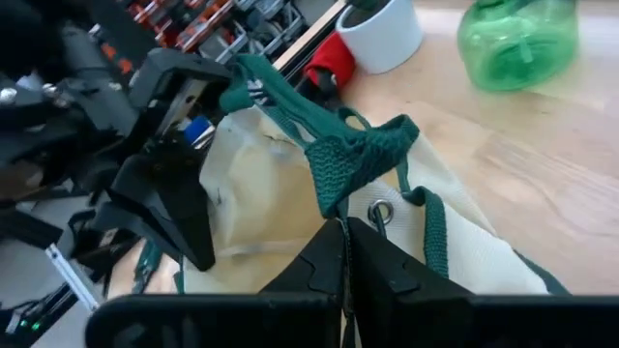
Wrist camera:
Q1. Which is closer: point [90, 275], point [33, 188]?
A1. The closer one is point [33, 188].

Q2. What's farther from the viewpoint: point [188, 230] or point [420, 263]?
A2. That would be point [188, 230].

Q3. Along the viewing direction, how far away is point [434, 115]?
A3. 323 mm from the camera.

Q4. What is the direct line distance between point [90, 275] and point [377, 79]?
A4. Roughly 611 mm.

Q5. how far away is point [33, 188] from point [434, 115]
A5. Looks like 331 mm.

